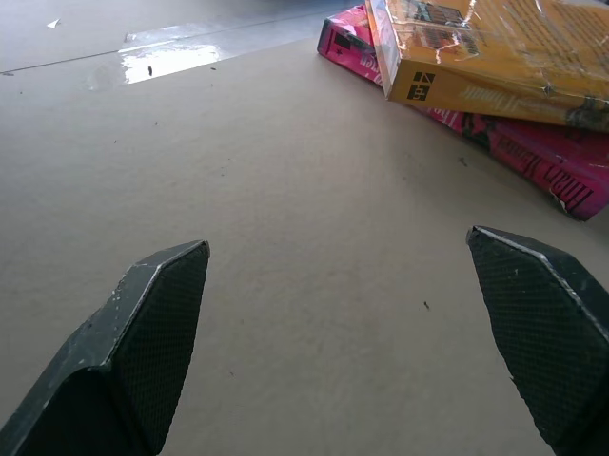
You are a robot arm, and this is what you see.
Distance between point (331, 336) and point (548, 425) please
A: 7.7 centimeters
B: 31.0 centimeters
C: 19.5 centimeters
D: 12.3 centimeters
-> A
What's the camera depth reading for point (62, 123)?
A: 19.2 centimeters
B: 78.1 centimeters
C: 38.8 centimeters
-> A
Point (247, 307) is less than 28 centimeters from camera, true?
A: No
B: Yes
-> B
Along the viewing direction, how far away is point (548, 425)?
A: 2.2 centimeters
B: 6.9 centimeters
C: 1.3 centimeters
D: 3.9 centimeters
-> B
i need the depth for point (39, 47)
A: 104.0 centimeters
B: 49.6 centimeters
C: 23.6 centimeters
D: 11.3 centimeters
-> C
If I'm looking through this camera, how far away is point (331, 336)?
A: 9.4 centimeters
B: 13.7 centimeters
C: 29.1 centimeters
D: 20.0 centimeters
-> B
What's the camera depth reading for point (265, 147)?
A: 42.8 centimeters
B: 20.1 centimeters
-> B
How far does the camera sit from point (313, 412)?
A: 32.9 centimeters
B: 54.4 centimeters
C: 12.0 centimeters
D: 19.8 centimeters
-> C
